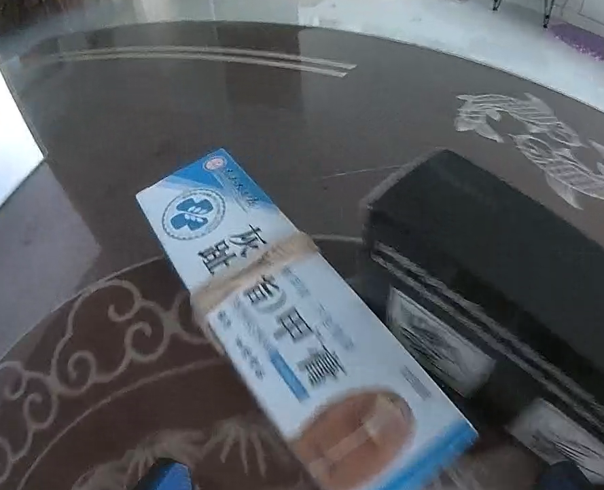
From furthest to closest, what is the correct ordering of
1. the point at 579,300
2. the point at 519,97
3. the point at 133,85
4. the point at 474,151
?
1. the point at 133,85
2. the point at 519,97
3. the point at 474,151
4. the point at 579,300

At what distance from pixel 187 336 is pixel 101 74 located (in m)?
0.287

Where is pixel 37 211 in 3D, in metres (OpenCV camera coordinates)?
(-0.151, -0.028, 0.205)

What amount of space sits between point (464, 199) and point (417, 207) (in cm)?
1.2

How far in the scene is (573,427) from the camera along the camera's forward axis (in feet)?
0.261

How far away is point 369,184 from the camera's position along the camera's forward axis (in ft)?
0.599

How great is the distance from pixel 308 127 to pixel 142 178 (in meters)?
0.088

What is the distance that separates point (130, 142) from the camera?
9.03 inches

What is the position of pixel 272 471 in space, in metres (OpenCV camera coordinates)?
(-0.010, 0.065, 0.110)

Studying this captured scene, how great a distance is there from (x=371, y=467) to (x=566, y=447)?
0.055 m

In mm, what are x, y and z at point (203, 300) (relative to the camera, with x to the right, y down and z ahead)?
(-28, 15, 117)

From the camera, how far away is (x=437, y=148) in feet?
0.649

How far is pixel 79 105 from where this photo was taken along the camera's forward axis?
0.281 metres

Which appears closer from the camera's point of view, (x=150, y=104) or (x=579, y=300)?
(x=579, y=300)

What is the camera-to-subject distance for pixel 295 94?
0.240 meters

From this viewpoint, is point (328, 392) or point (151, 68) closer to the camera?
point (328, 392)

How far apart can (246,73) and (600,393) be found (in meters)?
0.267

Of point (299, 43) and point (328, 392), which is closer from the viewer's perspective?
point (328, 392)

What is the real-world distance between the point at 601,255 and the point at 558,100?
0.690 ft

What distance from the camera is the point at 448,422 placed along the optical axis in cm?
9.2

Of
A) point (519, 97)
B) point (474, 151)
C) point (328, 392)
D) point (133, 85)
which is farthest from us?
point (133, 85)

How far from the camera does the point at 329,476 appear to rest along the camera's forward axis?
3.41 inches

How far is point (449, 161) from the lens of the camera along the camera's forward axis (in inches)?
4.14
